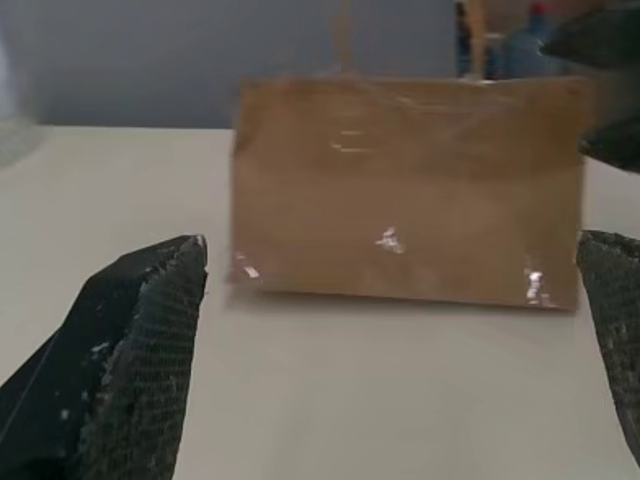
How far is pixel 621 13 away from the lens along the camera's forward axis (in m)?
0.239

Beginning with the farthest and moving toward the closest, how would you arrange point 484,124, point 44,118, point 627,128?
1. point 44,118
2. point 484,124
3. point 627,128

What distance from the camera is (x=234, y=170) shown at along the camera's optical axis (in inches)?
14.87

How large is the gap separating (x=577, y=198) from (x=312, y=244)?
0.146 m

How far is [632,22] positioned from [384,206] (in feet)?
0.530

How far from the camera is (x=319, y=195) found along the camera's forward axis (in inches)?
14.45

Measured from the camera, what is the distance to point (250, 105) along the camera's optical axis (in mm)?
374

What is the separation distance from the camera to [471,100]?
1.125 feet

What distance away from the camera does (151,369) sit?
77 millimetres

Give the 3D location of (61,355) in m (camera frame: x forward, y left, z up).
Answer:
(0.068, 0.027, -0.012)

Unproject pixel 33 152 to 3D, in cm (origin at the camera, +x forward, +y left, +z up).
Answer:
(67.5, 29.8, 9.1)

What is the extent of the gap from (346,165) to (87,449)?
0.309 meters

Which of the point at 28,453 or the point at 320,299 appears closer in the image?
the point at 28,453

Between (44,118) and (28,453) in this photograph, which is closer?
(28,453)

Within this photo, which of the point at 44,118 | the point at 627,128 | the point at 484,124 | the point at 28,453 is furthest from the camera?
the point at 44,118

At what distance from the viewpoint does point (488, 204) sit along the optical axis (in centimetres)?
34.9

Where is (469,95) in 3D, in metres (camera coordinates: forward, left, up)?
(0.343, -0.081, 0.078)

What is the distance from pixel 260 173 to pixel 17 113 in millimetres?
454

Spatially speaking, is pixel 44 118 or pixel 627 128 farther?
pixel 44 118

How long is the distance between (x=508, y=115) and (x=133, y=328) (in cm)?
30.3

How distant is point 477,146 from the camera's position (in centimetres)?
34.6

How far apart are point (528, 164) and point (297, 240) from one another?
13.4cm

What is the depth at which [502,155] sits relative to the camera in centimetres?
34.3
